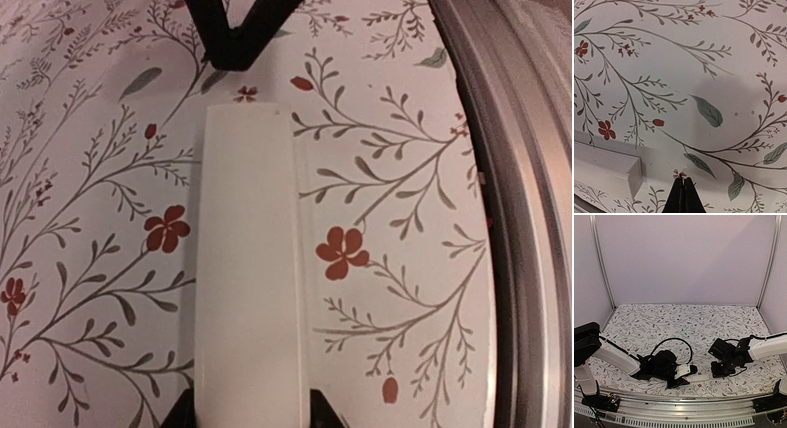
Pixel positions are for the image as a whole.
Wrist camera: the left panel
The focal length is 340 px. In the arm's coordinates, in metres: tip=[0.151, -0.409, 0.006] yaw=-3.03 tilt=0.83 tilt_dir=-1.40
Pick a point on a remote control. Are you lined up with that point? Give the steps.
Remote control: pixel (249, 275)
Where the gripper would land if lowered vertically: (252, 403)
Gap right in the picture ≈ 0.001 m
Gap up in the picture ≈ 0.035 m
Picture right, in the arm's axes = (cos(yaw), sin(yaw)) = (cos(-3.03), sin(-3.03)) = (-0.994, -0.111)
Picture up, in the arm's axes = (-sin(yaw), cos(yaw)) = (0.111, -0.994)
Move = gap right × picture right + gap up × picture up = 0.001 × (-0.994, -0.111) + 0.035 × (0.111, -0.994) = (0.003, -0.035) m
Target = tip + move = (0.151, -0.409) + (0.003, -0.035) = (0.154, -0.444) m
Length of the move = √(0.003² + (-0.035)²) = 0.035 m
Lined up (within 0.02 m)? 0.035 ≥ 0.02, so no
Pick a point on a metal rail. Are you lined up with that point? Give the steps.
Metal rail: pixel (521, 245)
Where the gripper would land if lowered vertically: (252, 403)
Gap right in the picture ≈ 0.109 m
Gap up in the picture ≈ 0.048 m
Picture right, in the arm's axes = (cos(yaw), sin(yaw)) = (cos(-3.03), sin(-3.03)) = (-0.994, -0.111)
Picture up, in the arm's axes = (-sin(yaw), cos(yaw)) = (0.111, -0.994)
Move = gap right × picture right + gap up × picture up = 0.109 × (-0.994, -0.111) + 0.048 × (0.111, -0.994) = (-0.103, -0.060) m
Target = tip + move = (0.151, -0.409) + (-0.103, -0.060) = (0.048, -0.469) m
Length of the move = √((-0.103)² + (-0.060)²) = 0.119 m
Lined up (within 0.02 m)? 0.119 ≥ 0.02, so no
